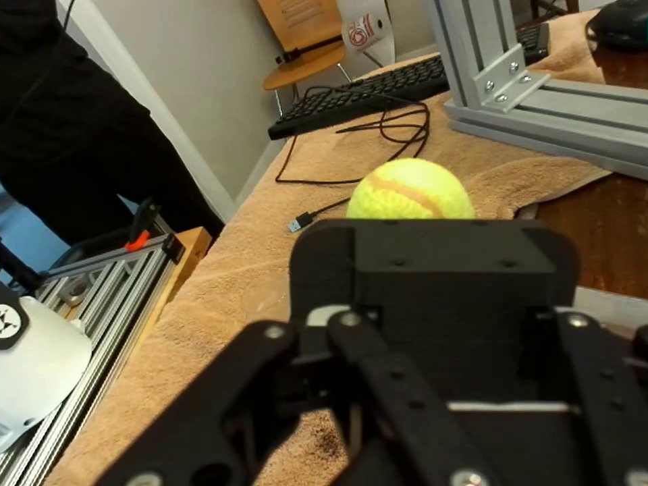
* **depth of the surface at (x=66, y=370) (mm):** 599
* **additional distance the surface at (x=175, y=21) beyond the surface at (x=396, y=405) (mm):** 2098
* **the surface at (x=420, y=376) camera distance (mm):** 95
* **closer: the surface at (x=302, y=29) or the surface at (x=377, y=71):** surface at (x=377, y=71)
